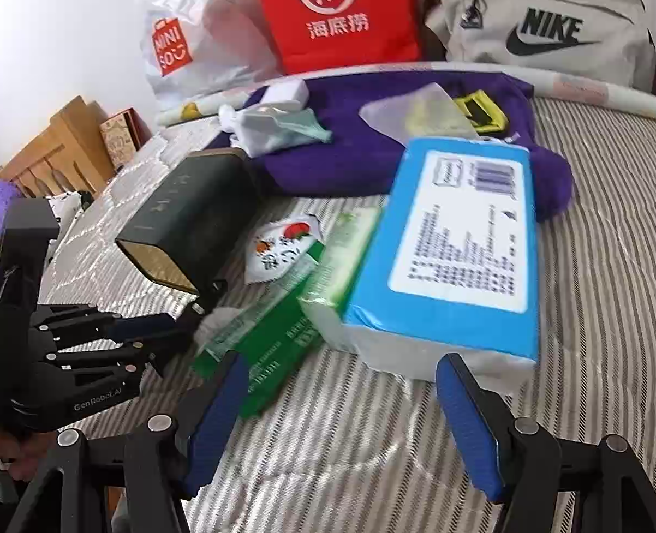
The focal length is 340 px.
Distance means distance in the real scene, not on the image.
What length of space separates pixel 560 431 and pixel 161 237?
289mm

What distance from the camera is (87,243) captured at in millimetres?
390

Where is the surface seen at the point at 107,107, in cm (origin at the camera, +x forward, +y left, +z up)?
(77.7, 67.7, 48.2)

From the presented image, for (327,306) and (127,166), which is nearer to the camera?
(327,306)

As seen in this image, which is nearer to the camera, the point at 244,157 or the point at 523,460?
the point at 523,460

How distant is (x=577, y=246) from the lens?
7.92 inches

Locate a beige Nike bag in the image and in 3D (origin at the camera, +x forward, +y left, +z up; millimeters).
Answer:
[543,29], at (287, -275, 311)

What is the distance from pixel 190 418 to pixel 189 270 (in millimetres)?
195

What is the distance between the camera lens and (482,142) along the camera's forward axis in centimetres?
20.7

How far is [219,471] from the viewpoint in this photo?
0.17 meters

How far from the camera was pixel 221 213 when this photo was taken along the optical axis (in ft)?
0.89

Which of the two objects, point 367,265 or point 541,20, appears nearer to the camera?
point 367,265

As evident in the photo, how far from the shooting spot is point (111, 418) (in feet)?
0.69

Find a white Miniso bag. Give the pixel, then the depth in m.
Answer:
[183,18], 0.394 m

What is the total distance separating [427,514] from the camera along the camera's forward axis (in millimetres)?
133

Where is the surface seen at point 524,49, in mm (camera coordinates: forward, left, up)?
(317, -254, 288)

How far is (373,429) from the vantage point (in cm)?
17.0

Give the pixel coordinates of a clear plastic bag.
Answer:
(417, 111)

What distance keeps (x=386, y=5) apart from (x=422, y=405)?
0.49 meters

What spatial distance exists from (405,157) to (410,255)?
0.09 m

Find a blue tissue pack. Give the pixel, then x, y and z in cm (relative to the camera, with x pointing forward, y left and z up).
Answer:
(455, 247), at (15.6, -6.2, 0.9)
